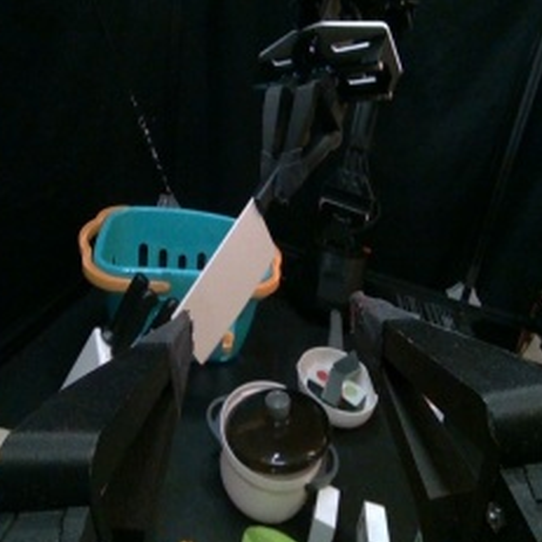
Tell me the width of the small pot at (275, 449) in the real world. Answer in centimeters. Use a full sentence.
The width across the small pot at (275, 449) works out to 10 cm.
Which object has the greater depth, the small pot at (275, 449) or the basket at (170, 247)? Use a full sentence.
Of the small pot at (275, 449) and the basket at (170, 247), the more distant from the viewpoint is the basket.
